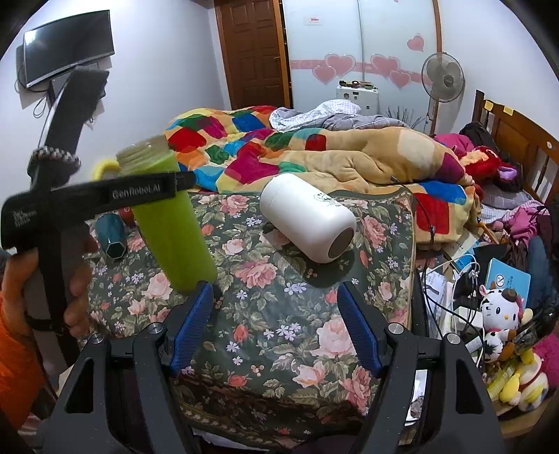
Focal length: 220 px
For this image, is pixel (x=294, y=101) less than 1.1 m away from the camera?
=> No.
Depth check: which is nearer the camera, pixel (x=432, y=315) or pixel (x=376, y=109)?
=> Pixel (x=432, y=315).
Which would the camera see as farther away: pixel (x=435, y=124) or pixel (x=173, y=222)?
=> Pixel (x=435, y=124).
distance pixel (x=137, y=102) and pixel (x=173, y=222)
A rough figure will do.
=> 1.8 m.
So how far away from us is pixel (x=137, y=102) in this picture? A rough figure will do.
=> 1.3 m.
